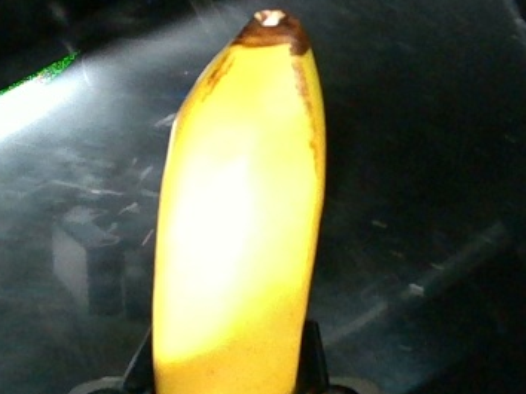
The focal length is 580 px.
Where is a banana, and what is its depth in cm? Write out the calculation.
Location: (244, 171)
Edges: (157, 243), (314, 257)
Size in the image = √((314 - 157)² + (257 - 243)²) = 158 px
Actual size ≈ 3.3 cm
Distance from the camera = focal length × actual size / size in the image = 580 × 3.3 / 158 = 12.1 cm
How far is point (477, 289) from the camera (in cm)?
18.0
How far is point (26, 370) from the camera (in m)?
0.166
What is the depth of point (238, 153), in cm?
11.4
